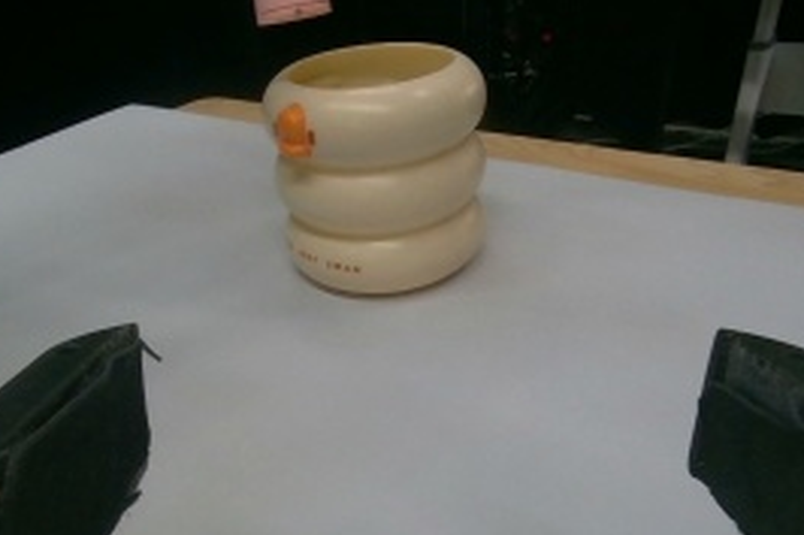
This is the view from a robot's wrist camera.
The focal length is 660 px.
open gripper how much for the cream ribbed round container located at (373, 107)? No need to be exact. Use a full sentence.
A grasp on the cream ribbed round container located at (373, 107) requires a jaw opening of about 9cm.
